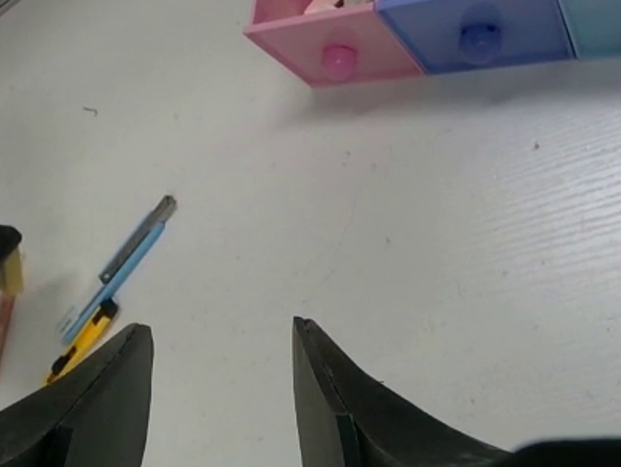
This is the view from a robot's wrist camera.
Question: Camera distance of the spot at column 426, row 92? [millimeters]
Answer: about 351 millimeters

Question: What is the distance between the camera and the spot at column 606, row 42? [millimeters]
Answer: about 299 millimeters

Question: Let me know the depth of the spot at column 451, row 313. [millimeters]
Answer: about 319 millimeters

Question: Would you say the spot at column 581, row 353 is behind the spot at column 216, row 302, depth-wise, from the camera's view?
Answer: nope

Question: what is distance of the spot at column 476, row 164 to the camera
[millimeters]
Answer: about 329 millimeters

